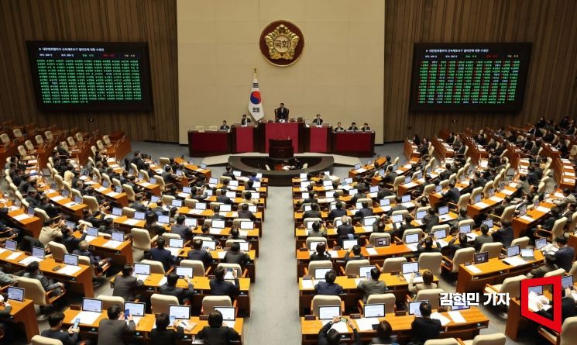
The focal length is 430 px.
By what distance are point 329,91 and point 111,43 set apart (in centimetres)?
1029

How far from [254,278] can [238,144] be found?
11187 mm

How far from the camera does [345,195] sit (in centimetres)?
1331

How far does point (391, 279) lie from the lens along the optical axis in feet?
25.0

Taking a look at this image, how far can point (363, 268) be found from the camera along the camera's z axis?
764 cm

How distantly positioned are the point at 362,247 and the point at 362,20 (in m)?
13.8

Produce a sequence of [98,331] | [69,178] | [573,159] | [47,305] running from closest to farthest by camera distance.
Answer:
[98,331] < [47,305] < [69,178] < [573,159]

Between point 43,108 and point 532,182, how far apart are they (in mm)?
20418

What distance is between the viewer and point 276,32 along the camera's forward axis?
65.3ft

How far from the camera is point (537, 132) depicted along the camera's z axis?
62.3 ft

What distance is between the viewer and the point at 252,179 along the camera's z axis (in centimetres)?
1438

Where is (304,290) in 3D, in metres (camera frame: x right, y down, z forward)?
(0.28, 2.01, 7.39)

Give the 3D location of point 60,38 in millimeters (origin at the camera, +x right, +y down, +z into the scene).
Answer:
(-10578, -6203, 20047)

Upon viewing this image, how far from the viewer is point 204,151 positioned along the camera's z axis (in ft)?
63.5

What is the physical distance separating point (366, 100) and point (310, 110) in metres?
2.75

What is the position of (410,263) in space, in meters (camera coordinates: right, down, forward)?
(2.17, 1.62, 7.72)

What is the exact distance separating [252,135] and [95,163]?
663cm

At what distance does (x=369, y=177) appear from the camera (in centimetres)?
1516

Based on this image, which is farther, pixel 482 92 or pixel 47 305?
pixel 482 92

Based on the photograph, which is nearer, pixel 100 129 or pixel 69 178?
pixel 69 178

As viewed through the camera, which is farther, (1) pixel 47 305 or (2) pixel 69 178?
(2) pixel 69 178

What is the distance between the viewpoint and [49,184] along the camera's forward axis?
13.8m

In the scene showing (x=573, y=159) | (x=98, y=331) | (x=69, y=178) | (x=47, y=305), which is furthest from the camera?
(x=573, y=159)
